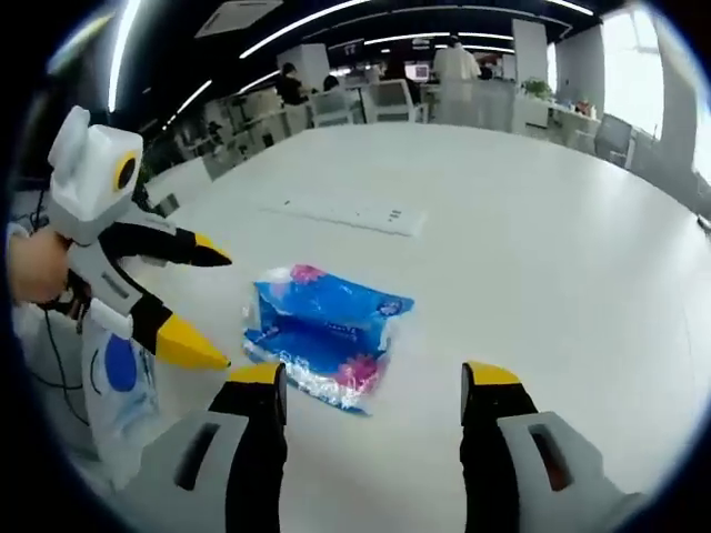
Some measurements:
### Quick check: how far is the spot at (326,71) from the spot at (379,268) (cm)? Just the number.
441.8

### Is the spot at (379,268) nearer to the point the photo was taken from than the spot at (326,71)? Reply YES or NO.
YES.

### which of the spot at (292,424) and the spot at (299,247) does the camera see from farther away
spot at (299,247)

